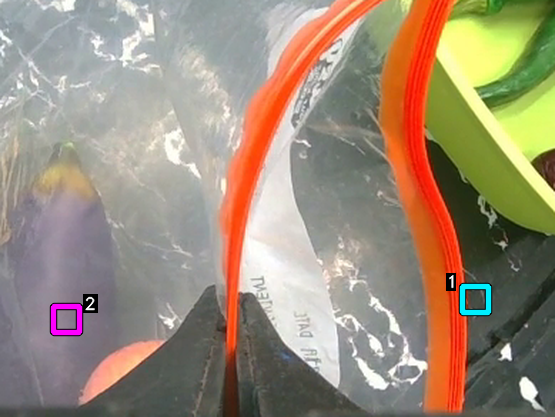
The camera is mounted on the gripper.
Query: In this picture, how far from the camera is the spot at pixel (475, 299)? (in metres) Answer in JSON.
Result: {"value_m": 0.417}
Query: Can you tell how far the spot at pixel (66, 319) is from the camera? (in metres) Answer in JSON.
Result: {"value_m": 0.313}
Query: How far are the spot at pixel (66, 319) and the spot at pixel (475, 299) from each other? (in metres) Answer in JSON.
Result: {"value_m": 0.263}
